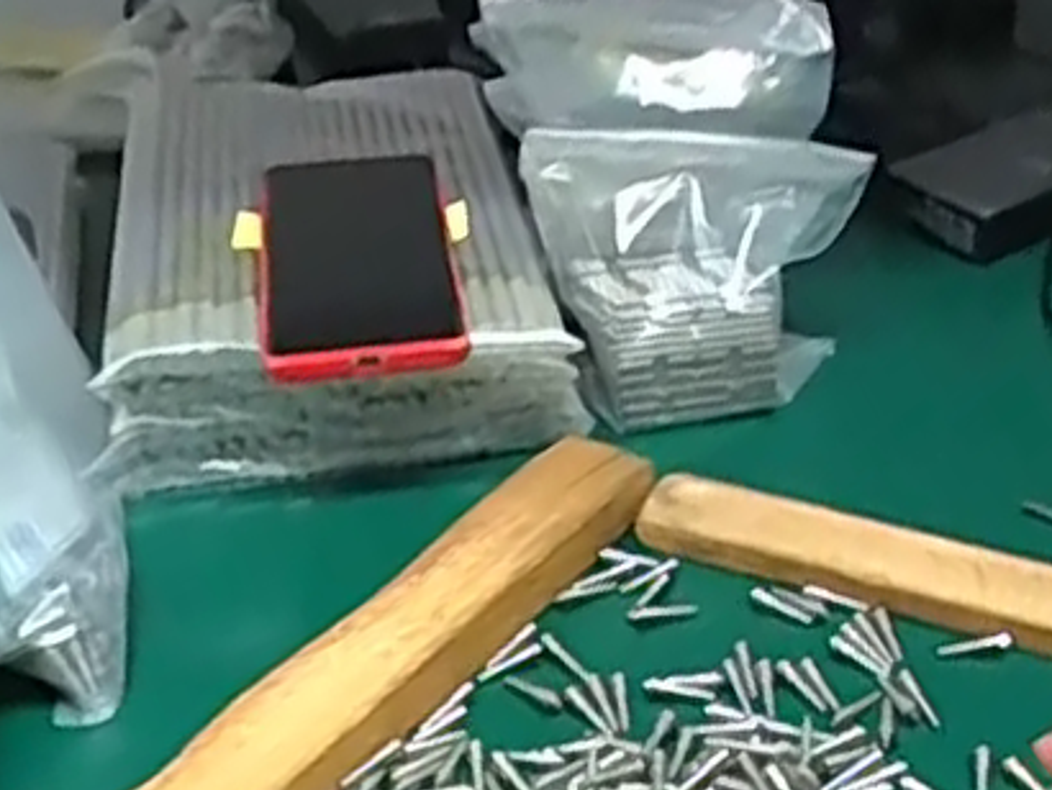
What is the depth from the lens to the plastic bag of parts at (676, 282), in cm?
66.3
